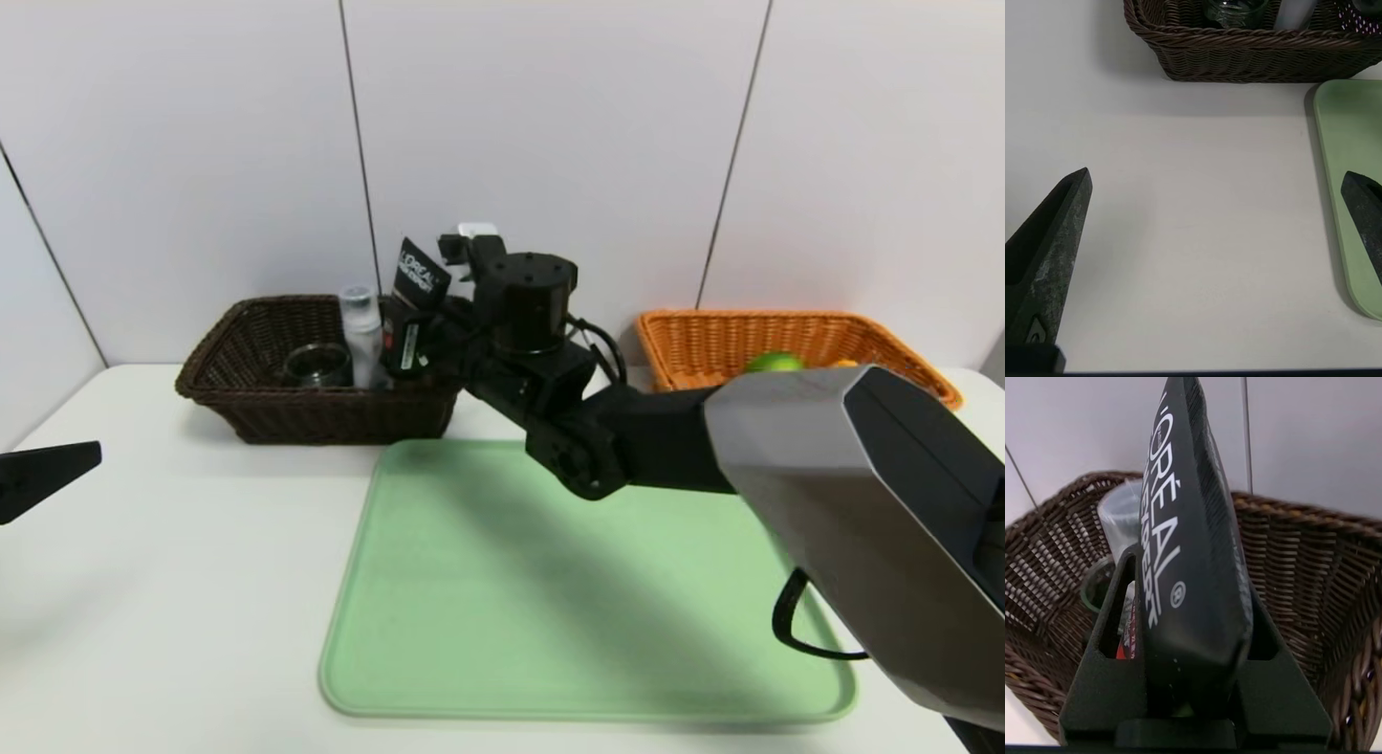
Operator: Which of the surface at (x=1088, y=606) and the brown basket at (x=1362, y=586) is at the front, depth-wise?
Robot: The nearer one is the brown basket at (x=1362, y=586).
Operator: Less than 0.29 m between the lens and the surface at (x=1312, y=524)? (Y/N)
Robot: Y
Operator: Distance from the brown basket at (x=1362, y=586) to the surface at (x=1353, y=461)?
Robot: approx 0.074 m
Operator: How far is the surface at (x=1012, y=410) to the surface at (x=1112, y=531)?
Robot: I get 0.360 m.
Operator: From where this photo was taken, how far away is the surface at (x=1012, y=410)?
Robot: 0.401 m from the camera.
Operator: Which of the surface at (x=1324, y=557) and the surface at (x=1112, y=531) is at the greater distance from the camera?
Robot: The surface at (x=1324, y=557) is further.
